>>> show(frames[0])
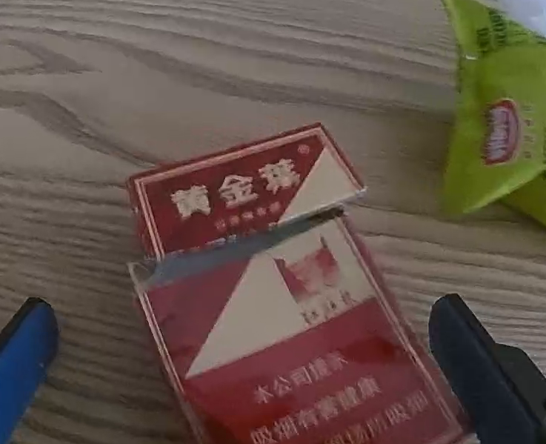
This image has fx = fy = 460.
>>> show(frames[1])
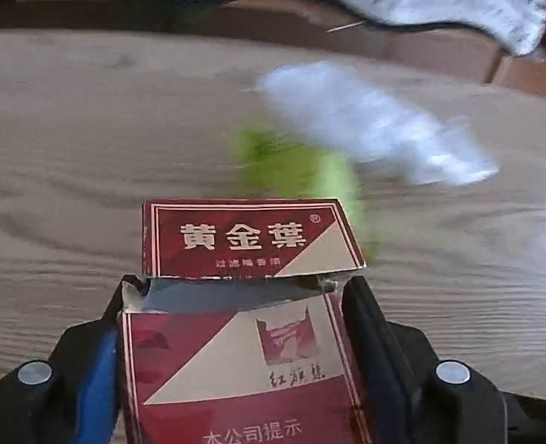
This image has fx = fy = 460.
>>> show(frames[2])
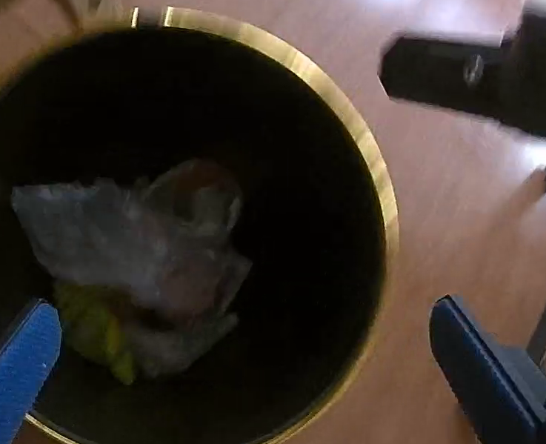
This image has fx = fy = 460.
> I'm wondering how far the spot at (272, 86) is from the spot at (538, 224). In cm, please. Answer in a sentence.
The distance of the spot at (538, 224) from the spot at (272, 86) is about 63.2cm.
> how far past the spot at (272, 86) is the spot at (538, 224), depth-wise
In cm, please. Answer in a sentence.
From the viewpoint, the spot at (538, 224) is farther than the spot at (272, 86) by approximately 41.6cm.
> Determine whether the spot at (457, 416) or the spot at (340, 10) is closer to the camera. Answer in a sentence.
From the camera's viewpoint, the closer of the spot at (457, 416) and the spot at (340, 10) is the spot at (457, 416).
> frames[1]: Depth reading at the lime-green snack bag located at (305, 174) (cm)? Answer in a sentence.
The lime-green snack bag located at (305, 174) lies at roughly 22.4cm from the camera.
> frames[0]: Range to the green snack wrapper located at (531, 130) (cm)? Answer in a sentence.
The green snack wrapper located at (531, 130) is at a depth of 10.9cm.
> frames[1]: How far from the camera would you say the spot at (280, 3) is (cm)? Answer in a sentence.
The camera's distance to the spot at (280, 3) comes out to 80.1cm.
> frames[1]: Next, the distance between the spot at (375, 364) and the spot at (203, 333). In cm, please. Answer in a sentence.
The distance separating the spot at (375, 364) and the spot at (203, 333) is roughly 3.8cm.
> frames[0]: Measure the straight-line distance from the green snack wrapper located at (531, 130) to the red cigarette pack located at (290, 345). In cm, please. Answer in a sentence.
The vector from the green snack wrapper located at (531, 130) to the red cigarette pack located at (290, 345) has a length of 8.5cm.
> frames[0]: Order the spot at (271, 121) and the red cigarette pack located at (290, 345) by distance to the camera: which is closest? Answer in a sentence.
Between the spot at (271, 121) and the red cigarette pack located at (290, 345), the one closer to the camera is the red cigarette pack located at (290, 345).
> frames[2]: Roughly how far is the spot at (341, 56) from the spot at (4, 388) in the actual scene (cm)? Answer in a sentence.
A straight line from the spot at (341, 56) to the spot at (4, 388) would be 64.0cm long.
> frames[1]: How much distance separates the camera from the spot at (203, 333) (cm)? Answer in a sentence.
The picture puts the spot at (203, 333) at a depth of 10.0cm.
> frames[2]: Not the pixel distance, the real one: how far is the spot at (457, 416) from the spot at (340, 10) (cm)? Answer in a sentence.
Measured in 3D, the distance from the spot at (457, 416) to the spot at (340, 10) is 63.3cm.
